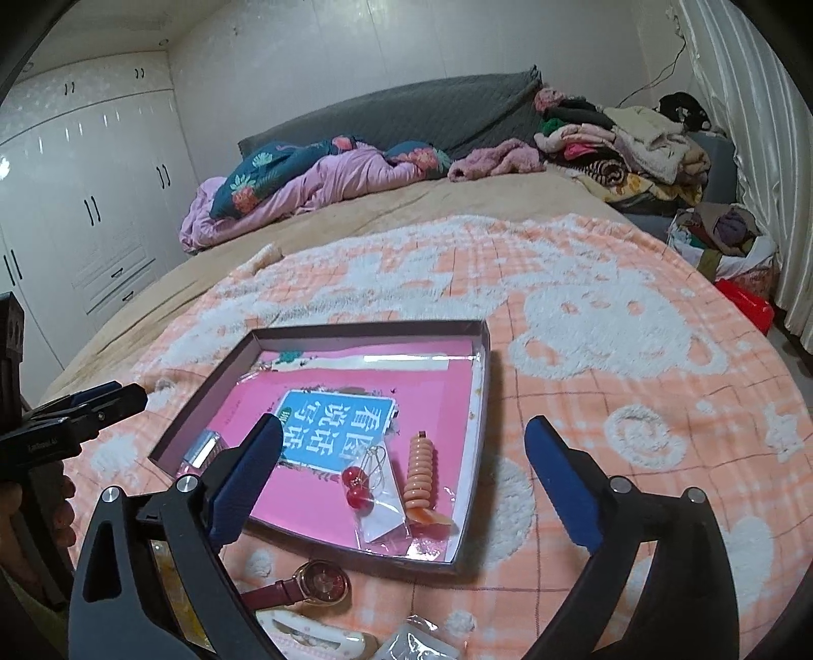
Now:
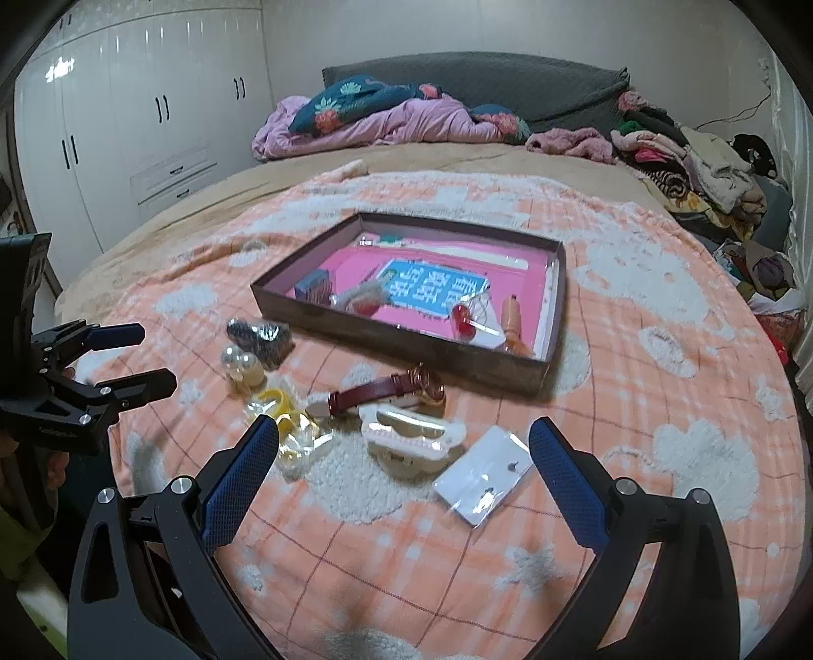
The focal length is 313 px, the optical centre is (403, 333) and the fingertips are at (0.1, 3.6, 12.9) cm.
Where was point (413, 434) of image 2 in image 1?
[310, 644]
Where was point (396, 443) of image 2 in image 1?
[296, 650]
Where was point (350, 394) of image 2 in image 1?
[244, 600]
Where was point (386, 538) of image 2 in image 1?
out of view
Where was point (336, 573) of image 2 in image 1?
out of view
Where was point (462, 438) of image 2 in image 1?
[361, 651]
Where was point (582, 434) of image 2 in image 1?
[524, 615]
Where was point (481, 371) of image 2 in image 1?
[382, 565]
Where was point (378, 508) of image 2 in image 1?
out of view
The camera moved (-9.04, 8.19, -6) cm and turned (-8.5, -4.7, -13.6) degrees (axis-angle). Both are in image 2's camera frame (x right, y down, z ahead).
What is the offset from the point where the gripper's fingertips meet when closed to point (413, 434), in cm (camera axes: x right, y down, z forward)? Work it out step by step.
Match in image 1: (310, 644)
Lens distortion: too large to triangulate
Depth ~ 19.9 cm
Right of the camera ~ 0.6 cm
Down from the camera ~ 6.7 cm
From the fingertips = (right, down, depth) - fingertips = (0.6, 6.7, 19.9) - (0.1, 3.6, 12.9) = (0.5, 3.1, 7.0) cm
Between the fingers? no
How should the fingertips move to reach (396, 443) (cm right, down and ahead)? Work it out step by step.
Match in image 1: (296, 650)
Lens distortion: too large to triangulate
Depth ~ 19.1 cm
Right of the camera ~ -0.5 cm
Down from the camera ~ 7.0 cm
From the fingertips = (right, down, depth) - fingertips = (-0.5, 7.0, 19.1) - (0.1, 3.6, 12.9) = (-0.6, 3.4, 6.2) cm
Between the fingers? no
